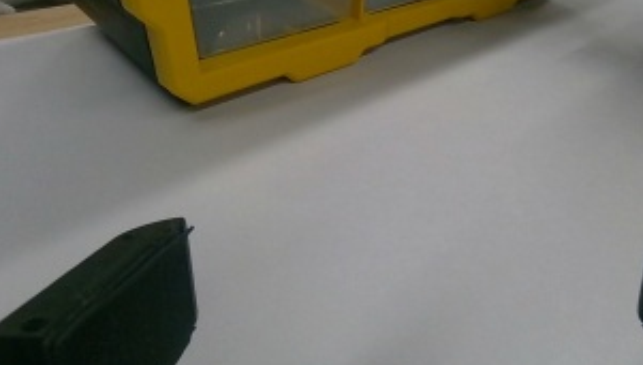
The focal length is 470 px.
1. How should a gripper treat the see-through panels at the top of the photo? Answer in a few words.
Gently, without pressing or scratching them.
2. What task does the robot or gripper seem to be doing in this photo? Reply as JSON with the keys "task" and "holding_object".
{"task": "unclear, perhaps approaching something on the table", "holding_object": false}
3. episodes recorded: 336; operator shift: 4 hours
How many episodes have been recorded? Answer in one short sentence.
336 episodes have been recorded.
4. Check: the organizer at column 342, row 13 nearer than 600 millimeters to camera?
yes
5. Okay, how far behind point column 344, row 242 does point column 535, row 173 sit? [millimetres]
39 millimeters
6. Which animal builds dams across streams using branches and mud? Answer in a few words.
The beaver.
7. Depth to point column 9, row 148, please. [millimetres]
240 millimeters
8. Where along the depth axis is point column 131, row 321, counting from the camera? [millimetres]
70 millimeters
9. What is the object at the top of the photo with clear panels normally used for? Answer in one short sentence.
It is normally used for storing and sorting small items.
